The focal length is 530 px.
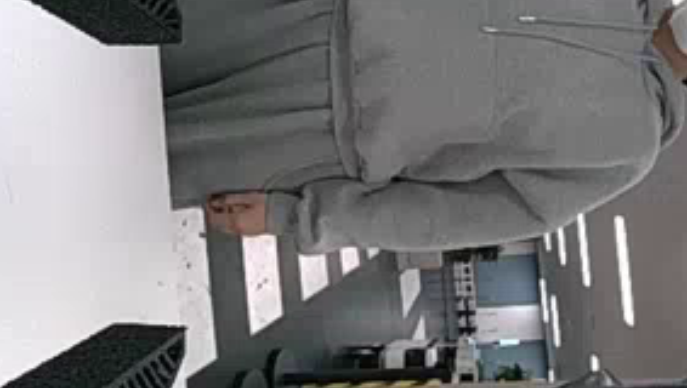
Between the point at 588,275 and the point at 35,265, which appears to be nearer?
the point at 35,265

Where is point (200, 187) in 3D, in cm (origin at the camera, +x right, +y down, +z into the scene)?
(-21.7, -1.0, 82.4)

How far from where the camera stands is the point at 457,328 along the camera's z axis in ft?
40.36

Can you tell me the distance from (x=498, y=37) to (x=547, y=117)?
4.97 inches

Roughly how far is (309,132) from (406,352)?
11.399ft

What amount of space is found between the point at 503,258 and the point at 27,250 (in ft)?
40.28

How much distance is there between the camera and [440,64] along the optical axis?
0.69 metres

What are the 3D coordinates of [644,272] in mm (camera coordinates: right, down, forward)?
(3024, 795, 5093)

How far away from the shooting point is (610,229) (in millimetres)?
6234

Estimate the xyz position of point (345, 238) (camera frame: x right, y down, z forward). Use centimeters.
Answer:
(0.5, 6.8, 81.2)

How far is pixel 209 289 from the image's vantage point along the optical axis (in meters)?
2.18

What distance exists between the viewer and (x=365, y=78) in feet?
2.33

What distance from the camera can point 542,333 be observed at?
38.828 feet

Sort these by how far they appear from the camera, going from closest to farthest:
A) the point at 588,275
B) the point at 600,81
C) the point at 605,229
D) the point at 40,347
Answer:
1. the point at 40,347
2. the point at 600,81
3. the point at 605,229
4. the point at 588,275

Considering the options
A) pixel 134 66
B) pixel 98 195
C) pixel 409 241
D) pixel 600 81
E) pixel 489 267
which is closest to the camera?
pixel 98 195

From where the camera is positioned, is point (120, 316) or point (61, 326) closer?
point (61, 326)

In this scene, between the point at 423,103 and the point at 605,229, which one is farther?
the point at 605,229

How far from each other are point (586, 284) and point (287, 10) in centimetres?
828.5

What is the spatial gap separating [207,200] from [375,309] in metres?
4.44

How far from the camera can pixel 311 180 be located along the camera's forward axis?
0.80 metres

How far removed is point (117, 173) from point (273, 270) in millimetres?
2312

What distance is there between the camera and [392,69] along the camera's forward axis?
2.292 feet

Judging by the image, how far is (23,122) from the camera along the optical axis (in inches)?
17.48
